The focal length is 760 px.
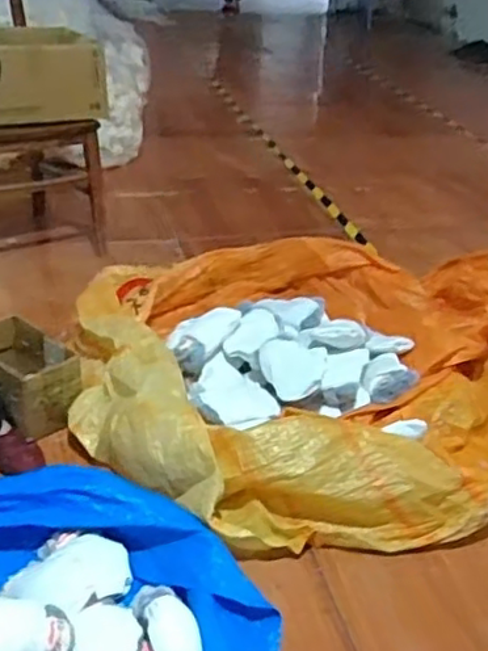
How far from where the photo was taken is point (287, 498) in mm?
1339

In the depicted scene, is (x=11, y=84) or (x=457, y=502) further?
(x=11, y=84)

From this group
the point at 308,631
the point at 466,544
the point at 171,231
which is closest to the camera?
the point at 308,631

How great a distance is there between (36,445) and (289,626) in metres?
0.64

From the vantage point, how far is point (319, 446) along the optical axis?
1.35m

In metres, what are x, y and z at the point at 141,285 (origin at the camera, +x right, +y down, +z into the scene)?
(-0.251, -0.095, 1.920)

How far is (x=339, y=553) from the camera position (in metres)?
1.31

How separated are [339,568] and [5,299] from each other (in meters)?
1.25

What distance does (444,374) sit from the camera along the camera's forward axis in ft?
5.42

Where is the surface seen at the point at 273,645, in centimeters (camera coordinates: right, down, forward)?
(4.4, 48.5, 111.3)

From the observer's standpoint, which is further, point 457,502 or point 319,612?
point 457,502

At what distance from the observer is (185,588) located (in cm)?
117.2

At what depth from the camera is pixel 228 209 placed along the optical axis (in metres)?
2.57

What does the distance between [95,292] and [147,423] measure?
479 millimetres

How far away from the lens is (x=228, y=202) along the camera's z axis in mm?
2564

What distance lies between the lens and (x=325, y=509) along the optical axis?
1333 millimetres

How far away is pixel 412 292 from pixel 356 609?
3.307ft

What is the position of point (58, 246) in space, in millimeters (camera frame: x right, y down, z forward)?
(-527, -222, 2262)

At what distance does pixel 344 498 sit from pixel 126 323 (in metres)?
0.61

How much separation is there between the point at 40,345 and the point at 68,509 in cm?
46.8

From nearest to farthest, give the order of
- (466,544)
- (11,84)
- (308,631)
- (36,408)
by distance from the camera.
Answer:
(308,631)
(466,544)
(36,408)
(11,84)

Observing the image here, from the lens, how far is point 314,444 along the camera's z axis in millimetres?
1351

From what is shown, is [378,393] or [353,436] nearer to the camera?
[353,436]
